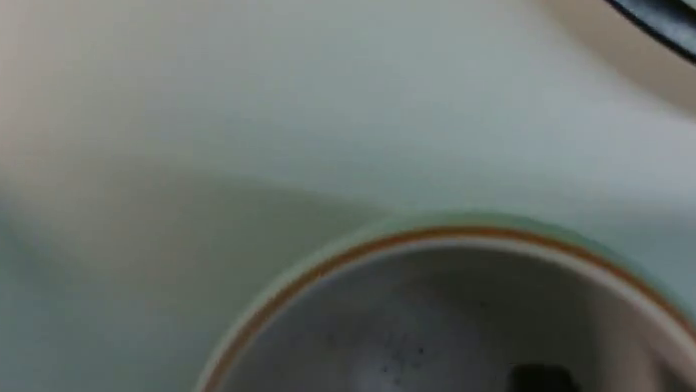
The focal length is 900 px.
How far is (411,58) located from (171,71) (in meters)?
0.050

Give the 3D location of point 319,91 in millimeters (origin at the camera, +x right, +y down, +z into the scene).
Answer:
(-6, -21, 184)

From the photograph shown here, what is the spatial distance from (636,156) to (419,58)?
47 mm

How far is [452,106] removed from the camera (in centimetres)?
18.0

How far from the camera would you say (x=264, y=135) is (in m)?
0.186

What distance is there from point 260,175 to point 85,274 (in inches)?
1.67

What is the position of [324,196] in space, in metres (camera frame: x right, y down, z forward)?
(-0.005, 0.000, 0.185)

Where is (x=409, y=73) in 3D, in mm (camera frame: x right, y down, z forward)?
(12, -25, 181)

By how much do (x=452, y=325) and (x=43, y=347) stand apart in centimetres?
8.7

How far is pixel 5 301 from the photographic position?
196 millimetres

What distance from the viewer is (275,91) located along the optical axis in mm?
186

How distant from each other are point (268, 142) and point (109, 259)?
0.042m

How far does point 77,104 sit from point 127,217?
26 millimetres

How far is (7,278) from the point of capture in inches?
7.70

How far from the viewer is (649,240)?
0.576 ft

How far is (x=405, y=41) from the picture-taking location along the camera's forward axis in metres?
0.181

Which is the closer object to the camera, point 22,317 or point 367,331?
point 367,331

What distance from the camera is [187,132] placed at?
0.619 ft

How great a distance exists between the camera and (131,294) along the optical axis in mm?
192
